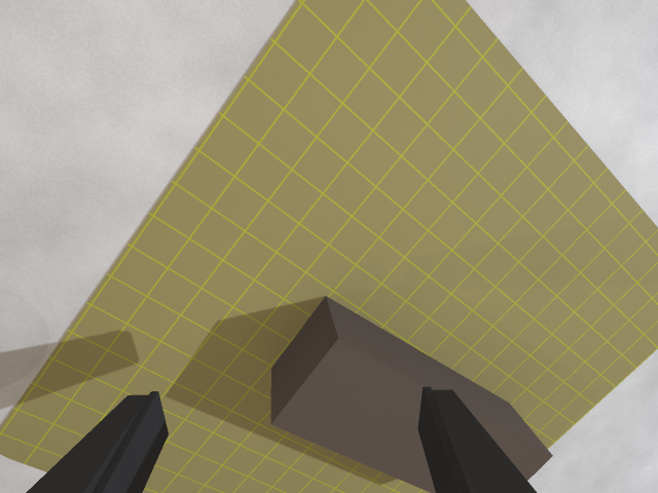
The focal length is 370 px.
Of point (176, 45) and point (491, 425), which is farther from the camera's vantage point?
point (491, 425)

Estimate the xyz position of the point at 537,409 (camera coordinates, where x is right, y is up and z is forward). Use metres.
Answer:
(0.129, -0.101, 0.228)

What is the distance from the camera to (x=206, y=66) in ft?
0.464

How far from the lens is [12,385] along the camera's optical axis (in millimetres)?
174

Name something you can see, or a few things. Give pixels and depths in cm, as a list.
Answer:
- block [377, 397]: 15.9 cm

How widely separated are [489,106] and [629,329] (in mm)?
163

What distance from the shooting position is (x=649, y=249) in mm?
199

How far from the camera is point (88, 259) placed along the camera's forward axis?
0.159 meters

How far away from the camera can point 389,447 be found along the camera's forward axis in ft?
0.556

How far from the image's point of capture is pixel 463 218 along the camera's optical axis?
0.177m

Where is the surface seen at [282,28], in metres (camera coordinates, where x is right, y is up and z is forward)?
(-0.018, 0.083, 0.140)

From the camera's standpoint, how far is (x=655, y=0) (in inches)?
6.19

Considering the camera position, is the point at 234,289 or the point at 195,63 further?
the point at 234,289

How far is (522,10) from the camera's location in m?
0.151

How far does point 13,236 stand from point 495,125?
0.690 feet

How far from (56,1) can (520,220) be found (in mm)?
210

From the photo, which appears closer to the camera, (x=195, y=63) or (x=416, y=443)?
(x=195, y=63)

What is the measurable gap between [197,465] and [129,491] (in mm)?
134
